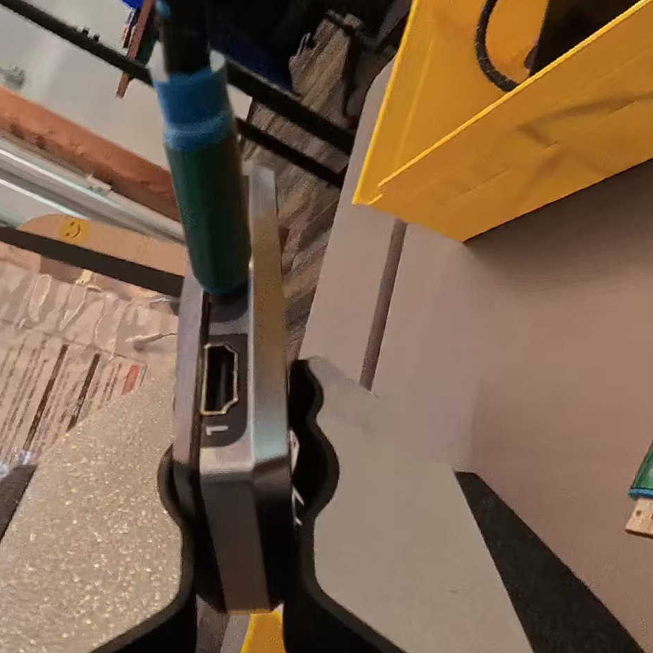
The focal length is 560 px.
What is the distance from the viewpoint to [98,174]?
9.756ft

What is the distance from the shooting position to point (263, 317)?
98 millimetres

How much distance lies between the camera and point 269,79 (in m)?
3.095

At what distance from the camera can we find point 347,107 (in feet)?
10.439

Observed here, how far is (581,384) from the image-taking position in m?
0.347

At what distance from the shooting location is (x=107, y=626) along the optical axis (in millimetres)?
60

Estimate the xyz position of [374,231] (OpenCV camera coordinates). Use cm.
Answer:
(4.7, -10.0, 67.3)

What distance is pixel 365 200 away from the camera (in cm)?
47.7

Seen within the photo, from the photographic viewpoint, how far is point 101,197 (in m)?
4.699

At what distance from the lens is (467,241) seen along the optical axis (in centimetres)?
50.9

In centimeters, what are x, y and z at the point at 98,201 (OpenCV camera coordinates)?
(-195.6, -102.0, 469.8)
